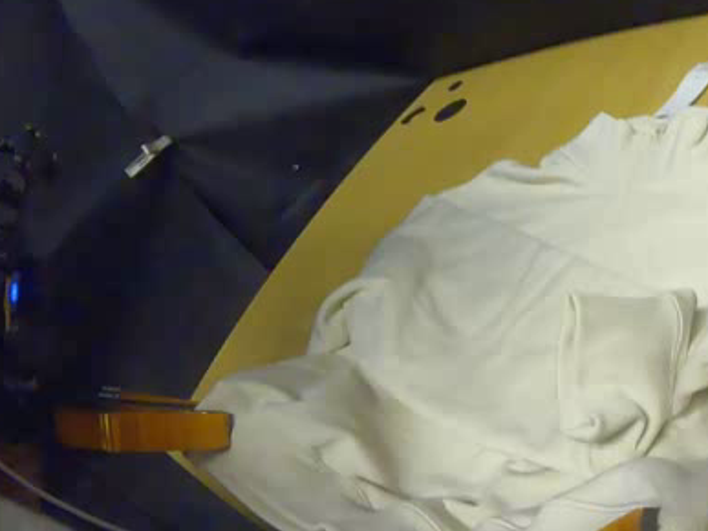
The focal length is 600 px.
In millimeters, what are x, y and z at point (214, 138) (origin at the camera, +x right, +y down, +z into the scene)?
(-256, -226, 970)

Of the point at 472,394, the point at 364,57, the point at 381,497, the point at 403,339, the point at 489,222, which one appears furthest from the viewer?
the point at 364,57

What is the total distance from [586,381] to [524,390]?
73 millimetres

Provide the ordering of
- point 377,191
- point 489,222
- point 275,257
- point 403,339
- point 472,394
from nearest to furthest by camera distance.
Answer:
point 472,394 → point 403,339 → point 489,222 → point 377,191 → point 275,257

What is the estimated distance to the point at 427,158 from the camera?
2.464ft

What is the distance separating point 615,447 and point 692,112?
361mm

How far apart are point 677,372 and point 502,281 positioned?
190mm

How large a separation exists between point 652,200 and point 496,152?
0.26 metres

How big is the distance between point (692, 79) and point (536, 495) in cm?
48.6

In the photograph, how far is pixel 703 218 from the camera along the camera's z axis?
35.1cm

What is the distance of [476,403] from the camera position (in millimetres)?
345

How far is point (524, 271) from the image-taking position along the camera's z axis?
422mm

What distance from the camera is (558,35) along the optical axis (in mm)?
709

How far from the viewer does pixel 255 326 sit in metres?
0.72

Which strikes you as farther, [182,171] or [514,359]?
[182,171]

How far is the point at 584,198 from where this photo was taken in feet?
1.52

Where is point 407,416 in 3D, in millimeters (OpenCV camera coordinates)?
(28, 106, 365)

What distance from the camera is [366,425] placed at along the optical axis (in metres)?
0.35

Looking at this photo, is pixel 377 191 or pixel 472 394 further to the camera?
pixel 377 191

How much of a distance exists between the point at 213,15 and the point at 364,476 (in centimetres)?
83.9

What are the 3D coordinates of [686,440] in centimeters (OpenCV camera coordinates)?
(14.8, 9.6, 23.1)

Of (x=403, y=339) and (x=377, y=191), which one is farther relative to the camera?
(x=377, y=191)

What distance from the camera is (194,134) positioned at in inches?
37.83
